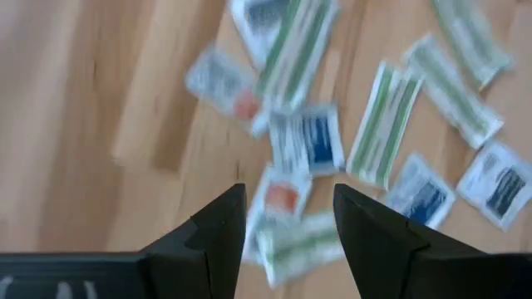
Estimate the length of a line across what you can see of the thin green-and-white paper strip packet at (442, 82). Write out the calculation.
Physical size ≈ 10.0 cm
Opposite edges: (413, 47), (490, 138)
Apparent size = sqrt((490 - 413)^2 + (138 - 47)^2) = 119 px
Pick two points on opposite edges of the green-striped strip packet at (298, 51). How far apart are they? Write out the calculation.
Physical size ≈ 3.5 cm
Opposite edges: (275, 42), (320, 60)
Apparent size = sqrt((320 - 275)^2 + (60 - 42)^2) = 48 px
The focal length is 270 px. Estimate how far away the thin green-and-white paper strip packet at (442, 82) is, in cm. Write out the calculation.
Depth = focal length * physical size / apparent size = 270 * 10.0 / 119 = 22.7 cm
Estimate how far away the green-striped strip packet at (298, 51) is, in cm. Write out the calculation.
Depth = focal length * physical size / apparent size = 270 * 3.5 / 48 = 19.7 cm
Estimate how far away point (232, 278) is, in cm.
8.5
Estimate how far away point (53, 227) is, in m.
0.17
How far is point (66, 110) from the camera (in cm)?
17.2
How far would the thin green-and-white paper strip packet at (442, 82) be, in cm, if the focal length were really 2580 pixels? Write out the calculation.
Depth = focal length * physical size / apparent size = 2580 * 10.0 / 119 = 216.8 cm
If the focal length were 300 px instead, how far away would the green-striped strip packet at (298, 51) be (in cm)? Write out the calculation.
Depth = focal length * physical size / apparent size = 300 * 3.5 / 48 = 21.9 cm
